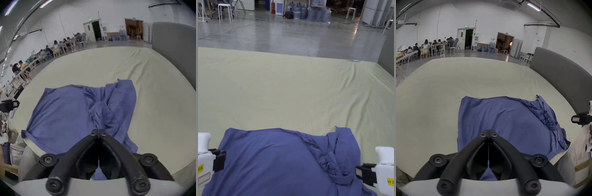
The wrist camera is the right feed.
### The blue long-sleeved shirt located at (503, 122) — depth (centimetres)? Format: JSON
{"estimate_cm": 29.7}

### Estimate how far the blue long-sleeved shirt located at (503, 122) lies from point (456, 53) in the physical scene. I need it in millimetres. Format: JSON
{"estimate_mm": 5105}

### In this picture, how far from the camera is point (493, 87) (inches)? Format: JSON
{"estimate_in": 19.2}

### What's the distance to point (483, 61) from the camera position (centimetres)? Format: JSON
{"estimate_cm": 98.1}

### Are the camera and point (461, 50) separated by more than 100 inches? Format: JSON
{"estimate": true}

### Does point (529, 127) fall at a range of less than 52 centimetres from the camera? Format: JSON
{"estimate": true}

